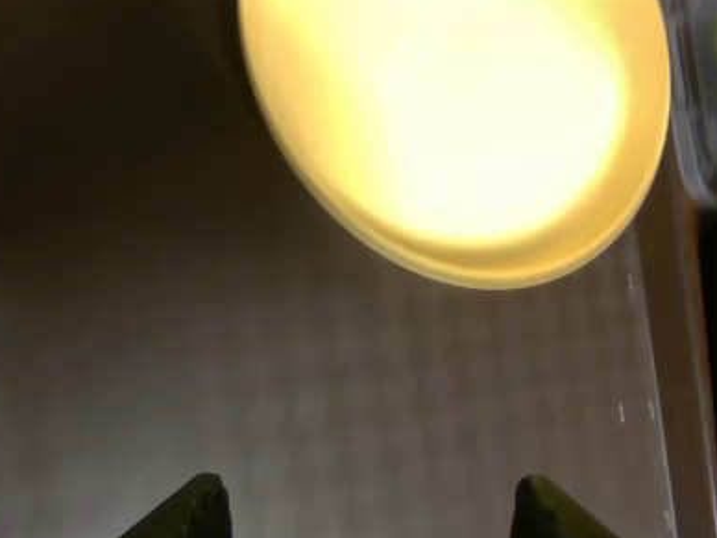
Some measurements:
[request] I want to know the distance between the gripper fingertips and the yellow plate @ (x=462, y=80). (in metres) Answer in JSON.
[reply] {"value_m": 0.191}
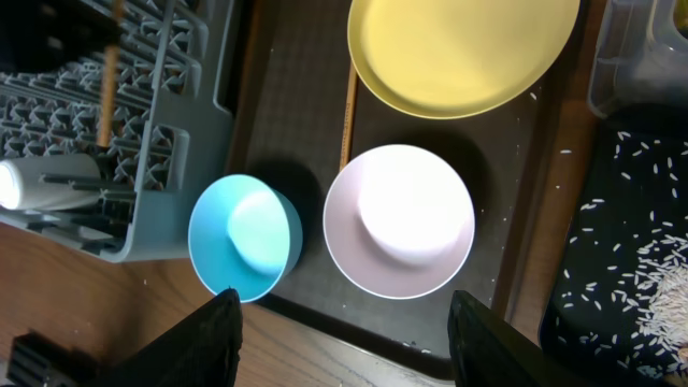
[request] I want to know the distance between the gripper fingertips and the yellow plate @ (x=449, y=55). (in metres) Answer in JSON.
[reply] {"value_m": 0.279}
